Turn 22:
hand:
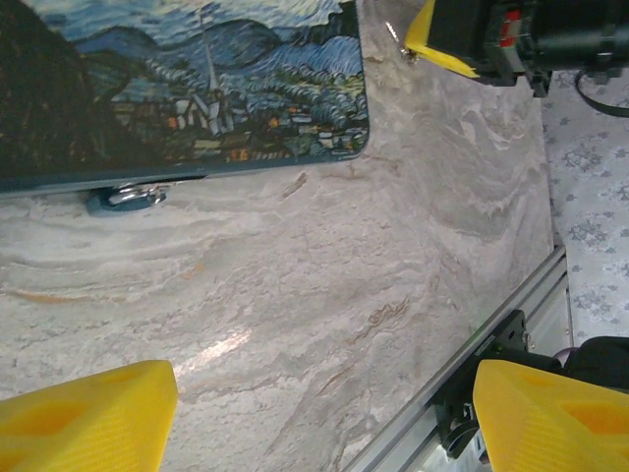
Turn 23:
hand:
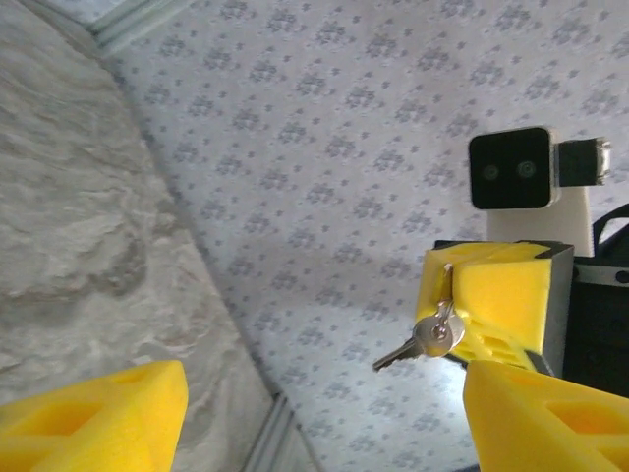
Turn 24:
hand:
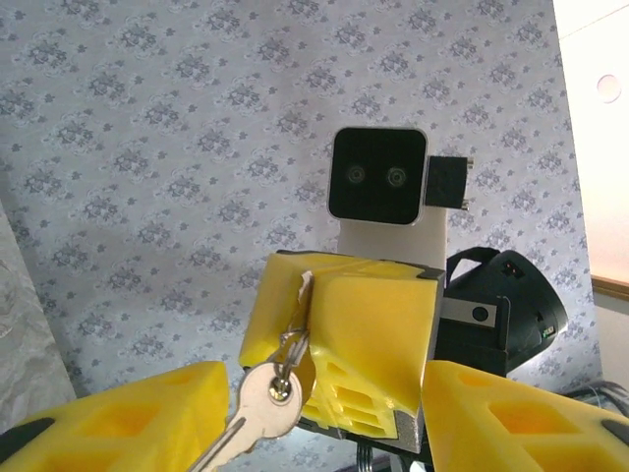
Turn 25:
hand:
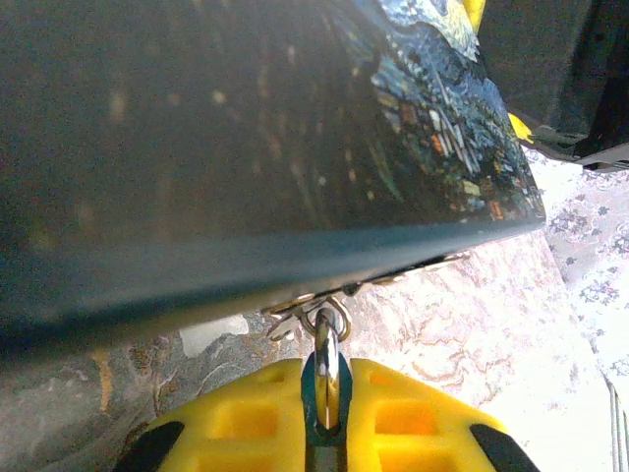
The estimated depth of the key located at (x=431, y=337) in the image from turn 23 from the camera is 0.137 meters.
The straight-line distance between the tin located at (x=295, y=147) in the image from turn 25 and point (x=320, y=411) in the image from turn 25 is 0.051 meters.
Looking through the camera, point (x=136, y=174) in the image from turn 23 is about 0.591 meters away.
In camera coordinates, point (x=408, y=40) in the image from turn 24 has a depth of 0.655 meters.
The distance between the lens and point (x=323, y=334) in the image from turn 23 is 0.718 meters.
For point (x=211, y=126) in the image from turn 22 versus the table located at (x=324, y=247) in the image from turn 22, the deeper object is the table located at (x=324, y=247) in the image from turn 22.
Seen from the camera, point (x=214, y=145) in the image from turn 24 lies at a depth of 0.616 meters.
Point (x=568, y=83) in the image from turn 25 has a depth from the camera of 0.129 meters.
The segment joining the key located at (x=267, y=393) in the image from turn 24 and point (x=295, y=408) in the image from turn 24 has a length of 0.007 meters.
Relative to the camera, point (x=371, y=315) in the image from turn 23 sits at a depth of 0.698 meters.
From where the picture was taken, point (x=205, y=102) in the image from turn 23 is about 0.690 meters away.
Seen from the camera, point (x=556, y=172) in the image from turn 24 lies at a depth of 0.739 meters.
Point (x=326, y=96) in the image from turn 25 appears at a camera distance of 0.061 meters.
